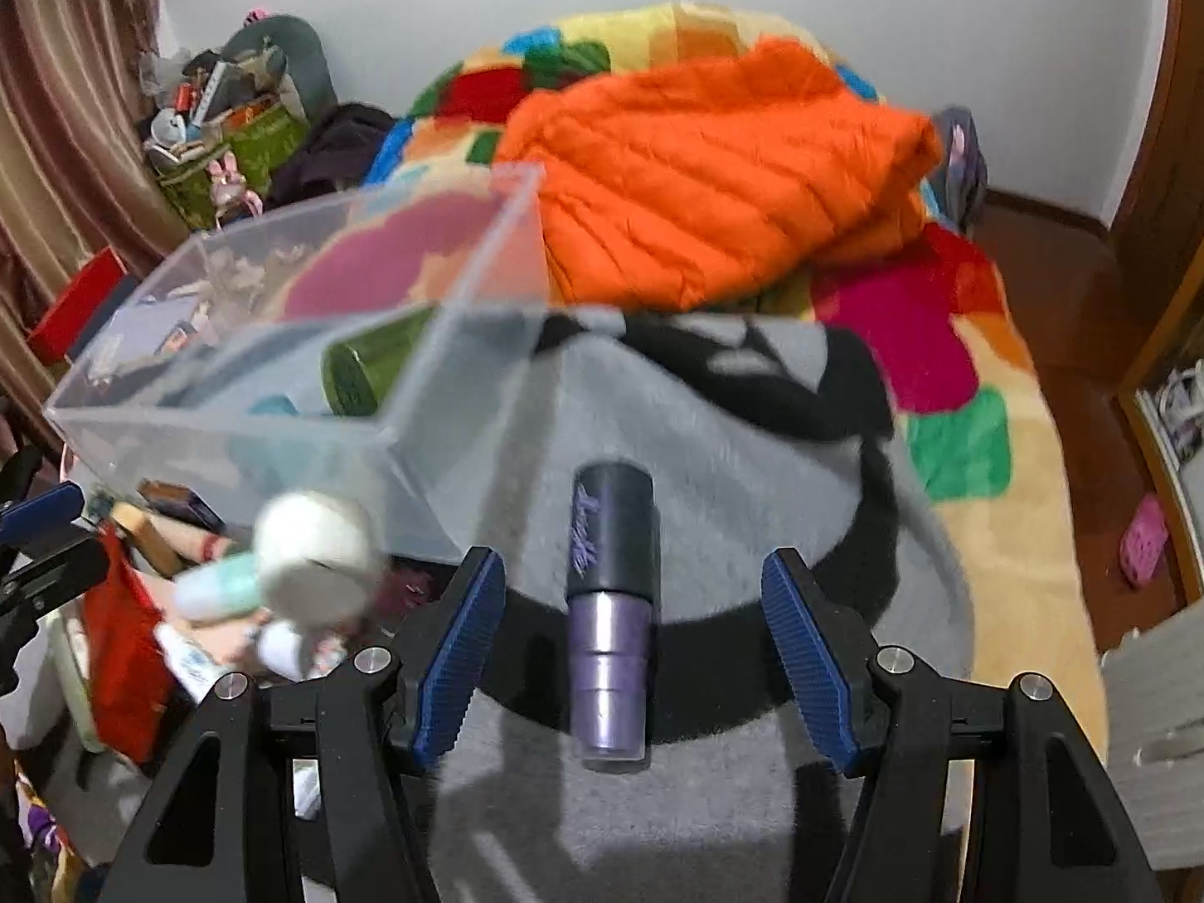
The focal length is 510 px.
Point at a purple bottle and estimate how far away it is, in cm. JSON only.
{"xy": [614, 517], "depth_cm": 14.6}
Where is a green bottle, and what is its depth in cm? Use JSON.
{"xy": [360, 371], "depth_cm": 15.1}
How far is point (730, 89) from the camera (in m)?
0.456
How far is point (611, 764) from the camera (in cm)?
11.9
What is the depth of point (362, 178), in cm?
76.3
